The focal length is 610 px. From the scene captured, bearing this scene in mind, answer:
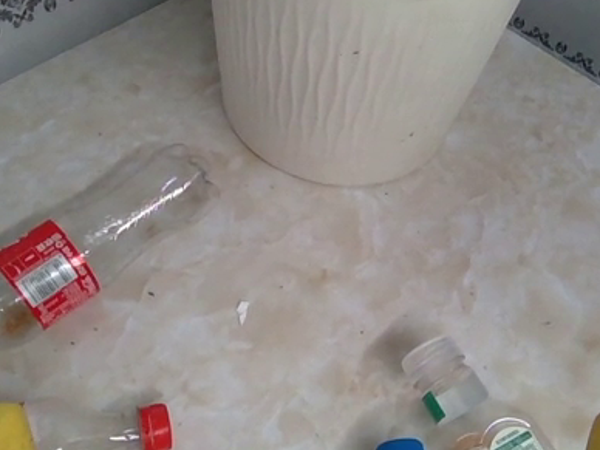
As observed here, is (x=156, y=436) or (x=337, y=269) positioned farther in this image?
(x=337, y=269)

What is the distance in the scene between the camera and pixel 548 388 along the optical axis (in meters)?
0.442

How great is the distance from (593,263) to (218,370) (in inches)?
12.60

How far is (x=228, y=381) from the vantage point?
16.73 inches

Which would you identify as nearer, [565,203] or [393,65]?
[393,65]

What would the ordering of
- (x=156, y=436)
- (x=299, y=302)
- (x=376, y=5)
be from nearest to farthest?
1. (x=376, y=5)
2. (x=156, y=436)
3. (x=299, y=302)

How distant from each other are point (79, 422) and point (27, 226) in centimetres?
17.7

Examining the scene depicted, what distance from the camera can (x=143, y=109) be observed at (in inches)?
21.97

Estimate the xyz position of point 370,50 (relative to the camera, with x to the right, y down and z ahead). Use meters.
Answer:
(0.044, -0.109, 0.379)

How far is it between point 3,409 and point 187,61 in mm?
547

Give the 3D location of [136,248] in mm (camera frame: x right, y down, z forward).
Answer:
(-120, 17, 451)

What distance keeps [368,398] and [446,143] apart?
0.258 metres

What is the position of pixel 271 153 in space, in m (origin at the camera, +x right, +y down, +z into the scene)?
(-0.024, -0.060, 0.516)

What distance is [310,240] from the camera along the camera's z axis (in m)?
0.495

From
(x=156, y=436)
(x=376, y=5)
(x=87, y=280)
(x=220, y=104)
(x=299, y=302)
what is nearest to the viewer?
(x=376, y=5)

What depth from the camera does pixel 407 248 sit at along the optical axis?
0.499m

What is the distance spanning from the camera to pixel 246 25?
0.419 meters

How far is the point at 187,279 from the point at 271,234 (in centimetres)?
7.7

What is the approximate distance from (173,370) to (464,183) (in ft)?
0.973

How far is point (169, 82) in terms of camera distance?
57.9cm

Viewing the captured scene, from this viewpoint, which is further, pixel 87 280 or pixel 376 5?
pixel 87 280

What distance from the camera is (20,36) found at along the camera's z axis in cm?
56.1

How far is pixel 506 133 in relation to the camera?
0.581 meters
